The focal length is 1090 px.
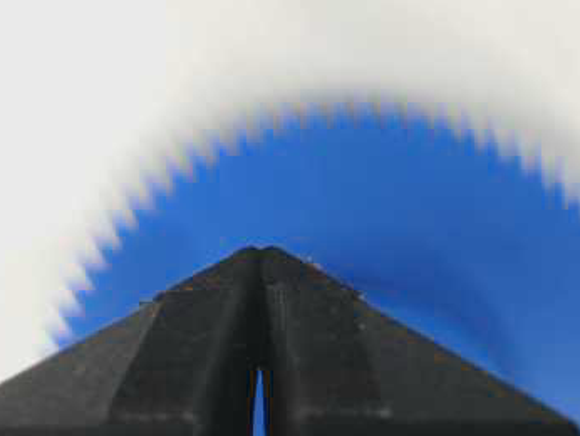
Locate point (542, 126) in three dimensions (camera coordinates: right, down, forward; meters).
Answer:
(0.045, -0.016, 0.195)

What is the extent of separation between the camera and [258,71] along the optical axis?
0.655 feet

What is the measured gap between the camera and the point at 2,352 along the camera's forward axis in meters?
0.21

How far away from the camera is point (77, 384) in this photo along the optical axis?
0.09 m

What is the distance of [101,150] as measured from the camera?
8.04 inches

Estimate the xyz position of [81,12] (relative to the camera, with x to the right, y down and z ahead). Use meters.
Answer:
(-0.039, -0.038, 0.203)

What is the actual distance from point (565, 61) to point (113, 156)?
3.28 inches

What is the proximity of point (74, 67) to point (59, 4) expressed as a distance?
0.040 feet

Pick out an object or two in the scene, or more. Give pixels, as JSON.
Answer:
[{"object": "small gear", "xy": [456, 255]}]

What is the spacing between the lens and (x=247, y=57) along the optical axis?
20.0 cm

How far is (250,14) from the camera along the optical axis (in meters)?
0.20

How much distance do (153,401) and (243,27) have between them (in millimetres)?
123

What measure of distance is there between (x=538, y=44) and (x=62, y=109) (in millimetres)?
87

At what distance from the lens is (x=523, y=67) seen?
19.3 centimetres

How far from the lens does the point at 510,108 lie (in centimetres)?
19.5
